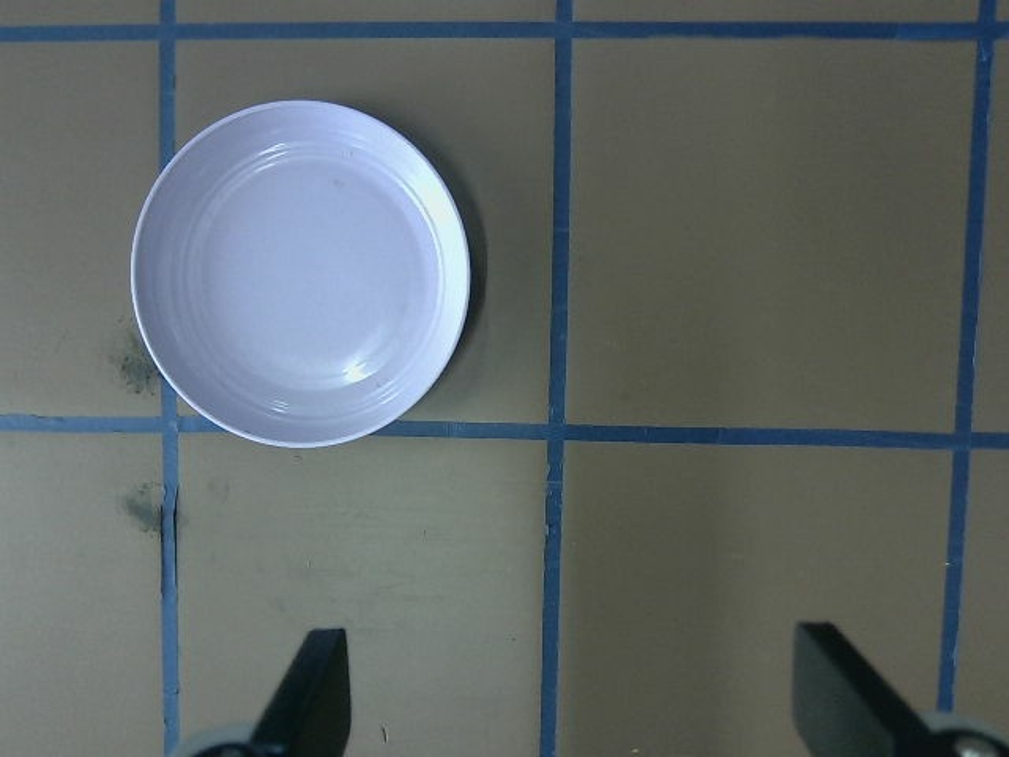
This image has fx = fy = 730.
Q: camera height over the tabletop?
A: 43.6 cm.
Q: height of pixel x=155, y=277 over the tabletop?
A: 1.9 cm.
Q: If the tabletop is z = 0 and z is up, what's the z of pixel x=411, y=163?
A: 1.9 cm.
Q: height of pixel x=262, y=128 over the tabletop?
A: 1.9 cm.
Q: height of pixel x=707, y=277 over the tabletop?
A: 0.0 cm.
